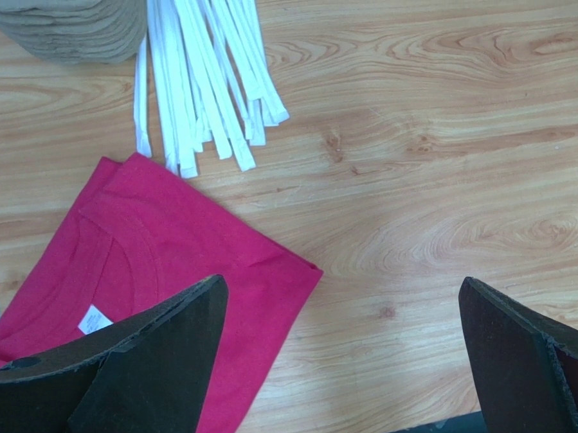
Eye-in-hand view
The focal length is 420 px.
need to line the fingers up with the red cloth near x=146, y=238, which way, left or right?
left

Still short of the red cloth near x=146, y=238 after the jaws advance 4.5 in straight ahead?
yes

